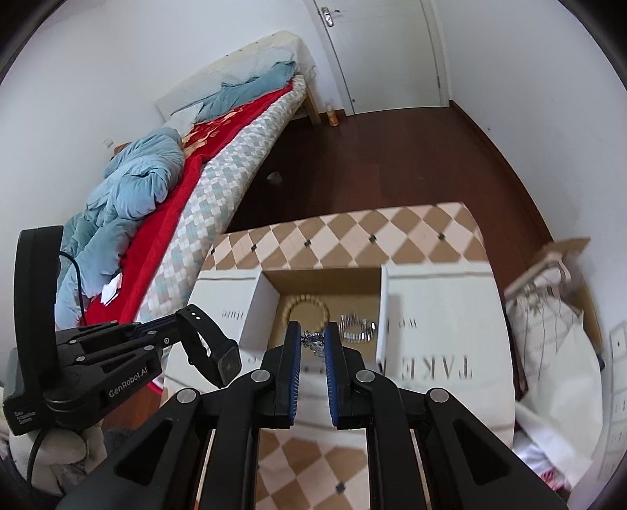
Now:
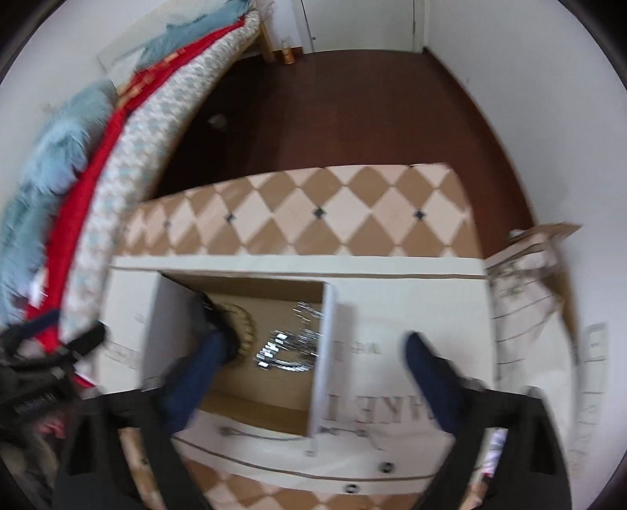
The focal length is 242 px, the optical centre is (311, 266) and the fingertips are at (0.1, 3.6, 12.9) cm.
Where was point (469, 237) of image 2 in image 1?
[478, 248]
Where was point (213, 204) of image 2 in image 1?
[293, 234]
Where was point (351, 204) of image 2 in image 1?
[394, 232]
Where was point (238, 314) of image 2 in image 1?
[316, 304]
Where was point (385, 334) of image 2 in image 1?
[420, 314]
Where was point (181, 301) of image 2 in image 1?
[272, 299]
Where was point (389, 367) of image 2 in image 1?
[425, 337]
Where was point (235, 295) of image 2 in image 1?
[312, 293]
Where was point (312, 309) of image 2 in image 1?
[369, 298]
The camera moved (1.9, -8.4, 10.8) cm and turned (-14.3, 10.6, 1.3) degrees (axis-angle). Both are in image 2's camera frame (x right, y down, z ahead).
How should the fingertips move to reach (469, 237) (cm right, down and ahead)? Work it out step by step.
Match in image 1: (478, 248)
Lens distortion: large, but it has little effect on this depth
With the camera's turn undone = (478, 248) rotated by (14.3, -10.6, -1.3) degrees = (424, 187)
Shift in y = 187 - 237 = -50 px
Pixels from centre = 187 - 266 = -79 px
Depth = (focal length × move down - pixels from centre × move ahead) / shift = (242 × (-8.4) - (-79) × 10.8) / (-50) = (-2032.8 - (-853.2)) / (-50) = -1179.6 / (-50) = 23.6 cm
Right of the camera ≈ 18.2 cm
Down from the camera ≈ -3.3 cm
From the fingertips = (right, down, depth) - fingertips = (18.2, -3.3, 23.6) - (0.1, 3.6, 12.9) = (18.1, -6.9, 10.7) cm
Between the fingers? no
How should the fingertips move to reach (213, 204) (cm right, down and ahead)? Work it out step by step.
Match in image 1: (293, 234)
Lens distortion: too large to triangulate
Depth ≈ 31.5 cm
Right of the camera ≈ -13.9 cm
Down from the camera ≈ -8.7 cm
From the fingertips = (right, down, depth) - fingertips = (-13.9, -8.7, 31.5) - (0.1, 3.6, 12.9) = (-14.0, -12.3, 18.6) cm
Between the fingers? no
